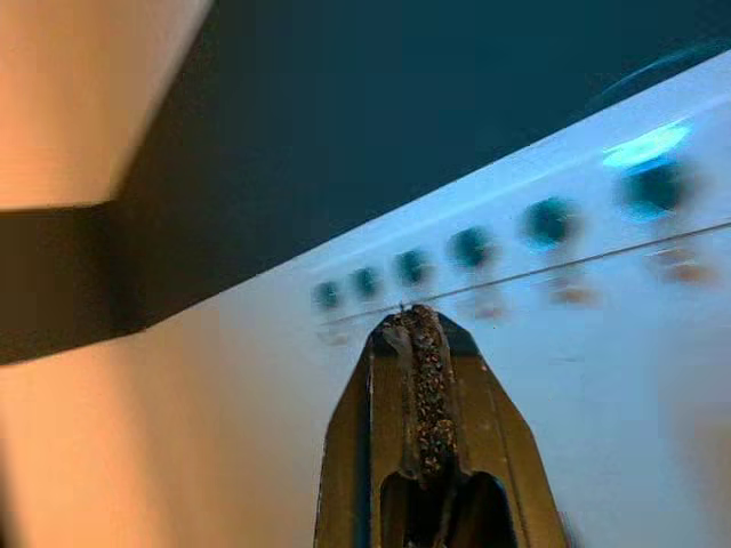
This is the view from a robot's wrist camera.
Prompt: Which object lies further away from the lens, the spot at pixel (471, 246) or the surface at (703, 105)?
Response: The spot at pixel (471, 246).

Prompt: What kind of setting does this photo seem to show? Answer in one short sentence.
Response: It seems to be an indoor spot facing a pale, smooth surface lit in blue and orange tones.

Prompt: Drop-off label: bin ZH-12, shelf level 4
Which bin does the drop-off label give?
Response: The label gives bin ZH-12.

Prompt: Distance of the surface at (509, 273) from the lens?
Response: 19.1 centimeters.

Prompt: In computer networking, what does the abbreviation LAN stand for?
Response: Local area network

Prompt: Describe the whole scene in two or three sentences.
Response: A gripper with a rough, speckled strip down its middle points up from the bottom of the view. Behind it is a pale surface with a slanting row of dark round spots and a thin line, and a large dark shape fills much of the top. The light is bluish on the right and warm orange on the left.

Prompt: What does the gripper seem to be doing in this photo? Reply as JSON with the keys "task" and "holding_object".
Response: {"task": "reaching toward a pale surface with a row of dark round spots", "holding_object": false}

